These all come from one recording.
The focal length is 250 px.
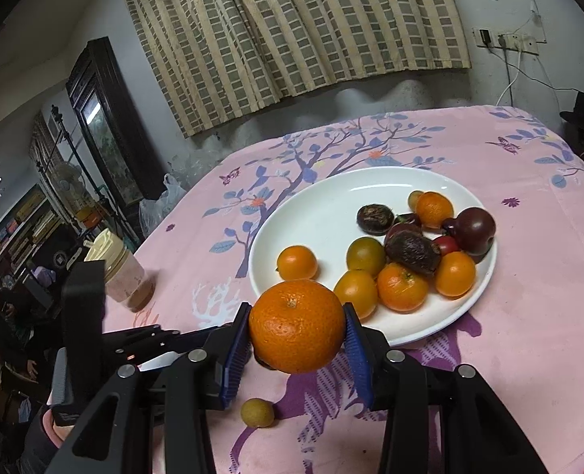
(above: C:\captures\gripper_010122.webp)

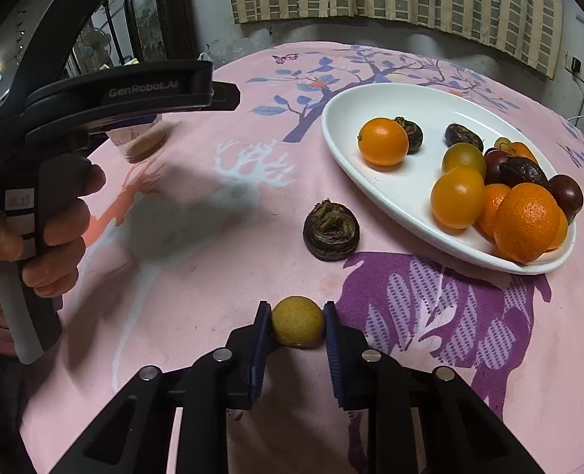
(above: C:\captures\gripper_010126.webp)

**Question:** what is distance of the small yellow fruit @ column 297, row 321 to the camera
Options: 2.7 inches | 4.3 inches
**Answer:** 4.3 inches

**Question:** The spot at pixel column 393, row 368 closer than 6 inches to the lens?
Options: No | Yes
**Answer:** Yes

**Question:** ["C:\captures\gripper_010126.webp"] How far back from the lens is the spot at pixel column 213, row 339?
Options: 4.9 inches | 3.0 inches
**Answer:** 4.9 inches

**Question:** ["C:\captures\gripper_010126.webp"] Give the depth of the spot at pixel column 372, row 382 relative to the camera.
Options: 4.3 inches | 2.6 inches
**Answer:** 2.6 inches

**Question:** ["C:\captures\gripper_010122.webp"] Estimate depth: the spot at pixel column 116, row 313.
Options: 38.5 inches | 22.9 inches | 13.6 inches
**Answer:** 13.6 inches

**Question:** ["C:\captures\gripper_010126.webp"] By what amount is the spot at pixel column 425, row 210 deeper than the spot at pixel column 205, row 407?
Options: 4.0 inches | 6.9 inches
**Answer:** 4.0 inches

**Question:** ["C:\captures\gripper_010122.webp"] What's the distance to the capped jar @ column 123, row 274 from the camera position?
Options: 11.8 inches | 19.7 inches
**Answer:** 11.8 inches

